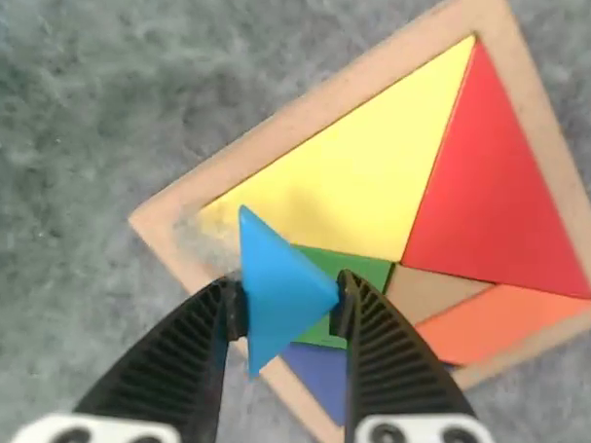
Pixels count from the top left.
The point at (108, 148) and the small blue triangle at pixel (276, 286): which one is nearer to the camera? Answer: The small blue triangle at pixel (276, 286).
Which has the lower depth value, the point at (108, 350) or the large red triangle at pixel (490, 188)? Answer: The large red triangle at pixel (490, 188).
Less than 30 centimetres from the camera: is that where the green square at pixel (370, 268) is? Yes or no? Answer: Yes.
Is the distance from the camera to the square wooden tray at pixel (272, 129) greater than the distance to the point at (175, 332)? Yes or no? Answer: Yes.
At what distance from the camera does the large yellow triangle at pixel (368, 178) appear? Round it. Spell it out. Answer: Thirteen centimetres.
